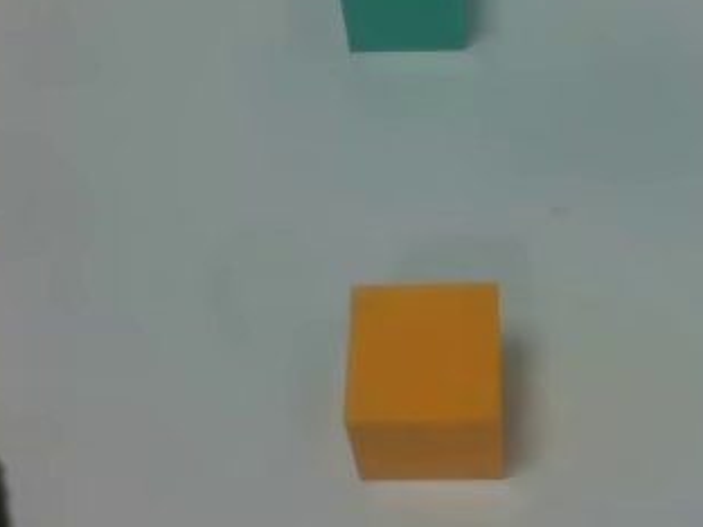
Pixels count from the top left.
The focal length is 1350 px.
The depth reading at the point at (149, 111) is 46.4 cm.
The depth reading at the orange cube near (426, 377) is 35.2 cm.
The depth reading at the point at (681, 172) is 42.7 cm.
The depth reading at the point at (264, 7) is 48.7 cm.
